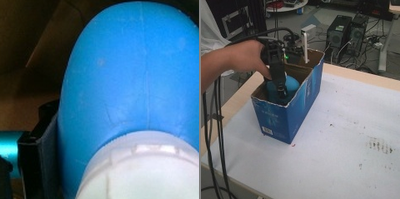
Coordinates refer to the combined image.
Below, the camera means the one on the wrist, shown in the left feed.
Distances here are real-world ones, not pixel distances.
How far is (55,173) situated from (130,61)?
0.157 feet

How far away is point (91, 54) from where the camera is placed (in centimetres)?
9.1

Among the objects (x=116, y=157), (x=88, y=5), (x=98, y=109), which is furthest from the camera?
(x=88, y=5)

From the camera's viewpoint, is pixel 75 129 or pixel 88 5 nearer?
pixel 75 129

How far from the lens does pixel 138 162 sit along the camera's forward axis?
59mm

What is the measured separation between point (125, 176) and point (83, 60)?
1.91 inches

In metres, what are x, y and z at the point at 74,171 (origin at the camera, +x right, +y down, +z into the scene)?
(-0.008, 0.024, 0.084)

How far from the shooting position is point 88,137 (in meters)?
0.08

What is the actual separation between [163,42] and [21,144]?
0.188ft

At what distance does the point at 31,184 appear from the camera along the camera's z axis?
0.267 feet

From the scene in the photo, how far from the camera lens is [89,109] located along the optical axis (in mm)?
84

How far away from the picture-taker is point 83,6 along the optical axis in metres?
0.23

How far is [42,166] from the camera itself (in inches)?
3.19

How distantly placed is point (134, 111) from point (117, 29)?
0.03 meters

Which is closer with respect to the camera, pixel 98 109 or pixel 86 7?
pixel 98 109

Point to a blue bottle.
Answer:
(141,82)

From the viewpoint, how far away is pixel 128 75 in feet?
0.27

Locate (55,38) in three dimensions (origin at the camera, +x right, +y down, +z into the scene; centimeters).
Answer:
(-4.1, -5.7, 24.4)
